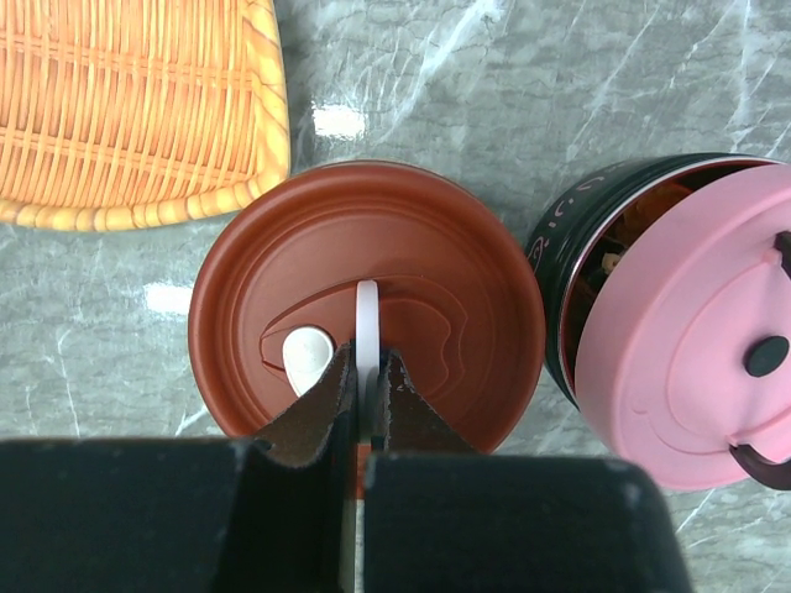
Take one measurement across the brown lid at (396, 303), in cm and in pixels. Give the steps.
Actual size ≈ 10.7 cm
Opposite edges: (195, 291), (543, 313)
Apparent size = √((543 - 195)² + (313 - 291)²) = 349 px
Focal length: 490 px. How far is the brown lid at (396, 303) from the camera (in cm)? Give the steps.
Depth = focal length × actual size / apparent size = 490 × 10.7 / 349 = 15.0 cm
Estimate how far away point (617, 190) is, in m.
0.176
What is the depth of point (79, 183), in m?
0.206
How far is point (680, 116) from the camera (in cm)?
22.2
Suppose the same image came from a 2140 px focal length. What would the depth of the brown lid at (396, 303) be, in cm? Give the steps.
Depth = focal length × actual size / apparent size = 2140 × 10.7 / 349 = 65.6 cm
